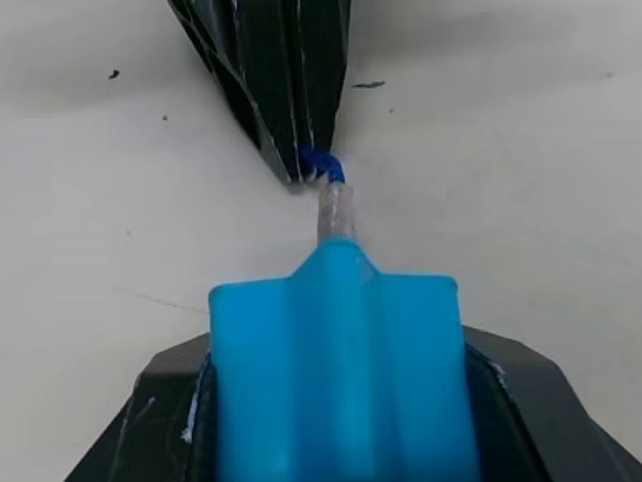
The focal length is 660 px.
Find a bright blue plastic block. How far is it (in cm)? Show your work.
Position in the image: (336, 356)
Edges: (217, 388), (463, 376)
Apparent size = √((463 − 217)² + (388 − 376)²) = 246 px
Physical size ≈ 3.0 cm
Depth = focal length × physical size ÷ apparent size = 660 × 3.0 ÷ 246 = 8.0 cm
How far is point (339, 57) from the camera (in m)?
0.113
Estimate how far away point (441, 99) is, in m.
0.126
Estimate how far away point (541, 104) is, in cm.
12.4
